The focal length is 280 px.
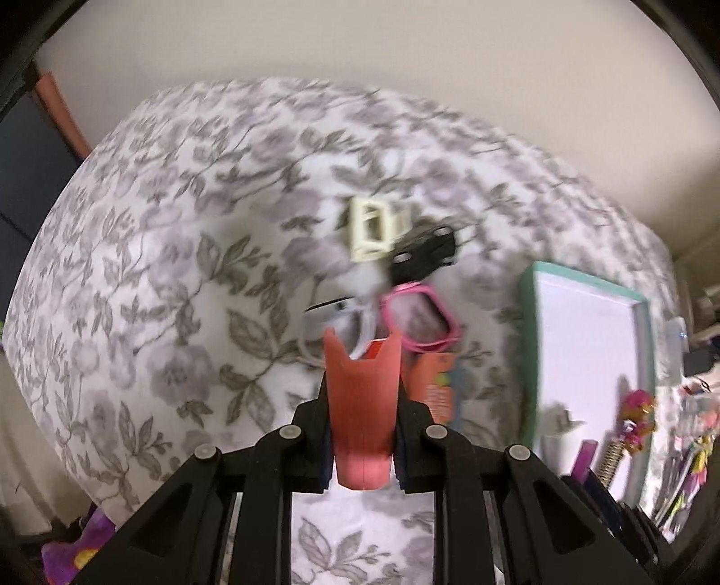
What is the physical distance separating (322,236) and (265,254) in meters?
0.053

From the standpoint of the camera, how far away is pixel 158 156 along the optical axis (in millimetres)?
280

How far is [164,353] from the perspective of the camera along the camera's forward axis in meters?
0.200

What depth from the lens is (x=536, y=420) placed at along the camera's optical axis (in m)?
0.168

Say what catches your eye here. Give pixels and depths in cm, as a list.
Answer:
- floral bed cover (158, 293): 21.6 cm

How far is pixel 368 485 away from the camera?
0.088 metres

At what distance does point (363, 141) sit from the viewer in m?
0.285

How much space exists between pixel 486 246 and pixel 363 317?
145 millimetres

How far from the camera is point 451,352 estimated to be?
0.213 meters

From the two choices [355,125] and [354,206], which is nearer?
[354,206]

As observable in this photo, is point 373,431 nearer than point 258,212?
Yes

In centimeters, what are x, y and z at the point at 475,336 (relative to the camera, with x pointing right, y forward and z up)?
(9.8, 21.8, -2.3)

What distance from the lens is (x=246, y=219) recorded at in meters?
0.243

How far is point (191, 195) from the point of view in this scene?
0.255m

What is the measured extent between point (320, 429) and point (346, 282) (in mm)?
160

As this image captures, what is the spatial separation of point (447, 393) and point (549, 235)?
0.734ft

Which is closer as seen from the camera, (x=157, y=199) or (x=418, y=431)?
(x=418, y=431)

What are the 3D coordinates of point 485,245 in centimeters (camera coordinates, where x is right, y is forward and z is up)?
(12.3, 24.5, 6.2)
